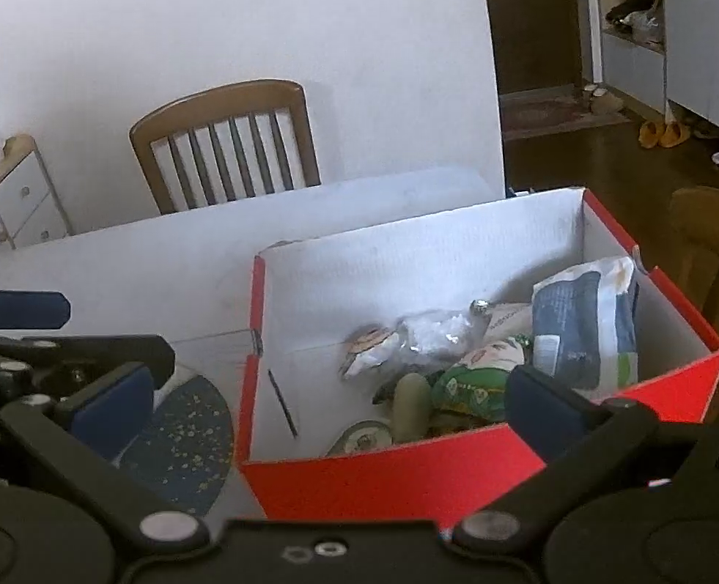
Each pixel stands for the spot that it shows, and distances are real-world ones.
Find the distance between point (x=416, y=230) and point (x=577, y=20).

292.3 cm.

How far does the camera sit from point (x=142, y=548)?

5.4 cm.

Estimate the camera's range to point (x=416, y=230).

42.4 cm.

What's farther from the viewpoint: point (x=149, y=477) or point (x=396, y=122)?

Point (x=396, y=122).

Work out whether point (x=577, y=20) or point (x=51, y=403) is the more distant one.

Point (x=577, y=20).

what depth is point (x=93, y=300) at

61.2 cm.

